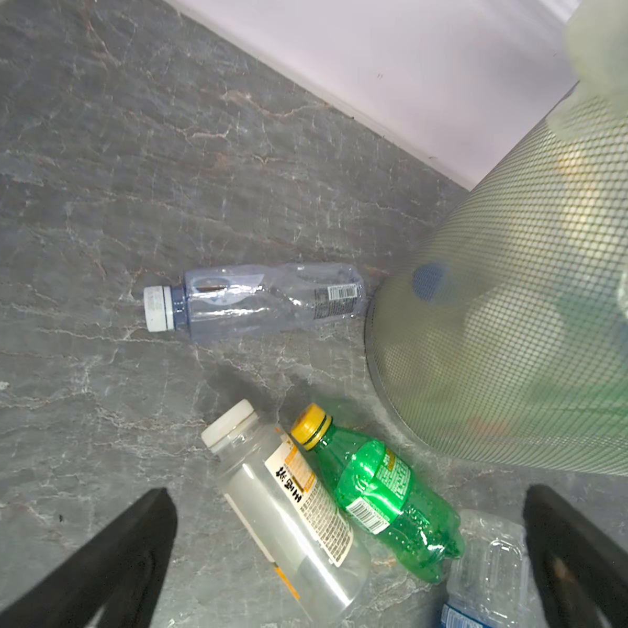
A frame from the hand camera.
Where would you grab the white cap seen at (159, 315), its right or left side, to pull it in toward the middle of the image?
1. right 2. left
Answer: 1.
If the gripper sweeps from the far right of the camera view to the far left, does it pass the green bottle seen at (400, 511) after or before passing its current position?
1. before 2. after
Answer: 1.
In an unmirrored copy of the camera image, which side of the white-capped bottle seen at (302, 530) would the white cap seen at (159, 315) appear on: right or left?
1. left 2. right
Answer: 1.
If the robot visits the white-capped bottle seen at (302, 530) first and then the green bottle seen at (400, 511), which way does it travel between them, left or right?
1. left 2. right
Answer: 2.
